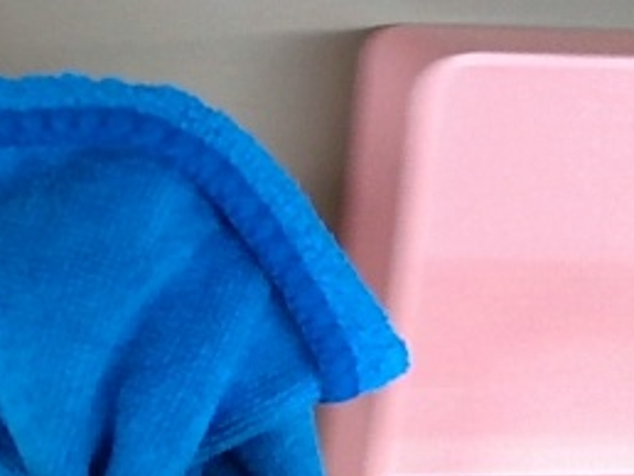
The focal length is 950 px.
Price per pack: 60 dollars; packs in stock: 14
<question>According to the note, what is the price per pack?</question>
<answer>The price per pack is 60 dollars.</answer>
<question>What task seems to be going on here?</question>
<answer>It looks like a cloth is being handled next to a plastic container, perhaps to be placed in it, though the photo alone doesn't confirm this.</answer>
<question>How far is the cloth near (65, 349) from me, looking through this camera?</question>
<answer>~14.2 centimetres.</answer>
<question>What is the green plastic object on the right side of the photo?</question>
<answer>It's pink, not green, and looks like a tray or bin.</answer>
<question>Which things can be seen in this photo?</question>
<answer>A blue cloth and a pink tray-like object on a grey surface.</answer>
